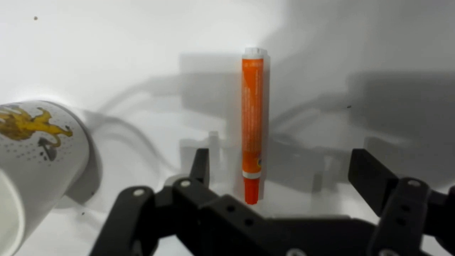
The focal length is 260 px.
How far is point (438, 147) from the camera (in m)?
0.223
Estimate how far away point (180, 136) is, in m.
0.220
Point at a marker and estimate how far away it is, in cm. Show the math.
Pixel: (253, 57)
Edges: (241, 125), (261, 126)
Size in the image = √((261 - 241)² + (126 - 125)²) = 20 px
Real size ≈ 1.5 cm
Distance = focal length · real size / size in the image = 260 · 1.5 / 20 = 19.5 cm
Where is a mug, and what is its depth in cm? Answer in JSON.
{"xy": [43, 137], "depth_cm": 17.0}
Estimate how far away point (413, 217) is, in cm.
8.7
